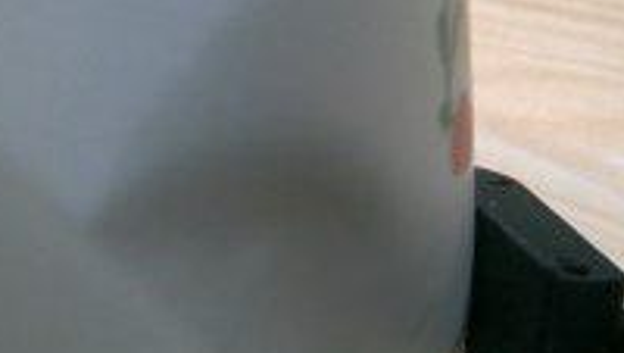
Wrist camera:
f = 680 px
Query: Is point (619, 148) located more distant from the camera compared to point (372, 242)?
Result: Yes
Query: From the camera, how far is point (397, 226)?
Result: Point (397, 226) sits about 2.8 inches away.
Query: Report the depth value at point (338, 223).
Result: About 2.5 inches from the camera.
Query: Can you tell how far point (425, 185) is from the camera?
Result: Point (425, 185) sits about 2.9 inches away.
Query: Determine whether point (351, 145) is positioned at a distance of less than 1 inch from the camera.
Result: No
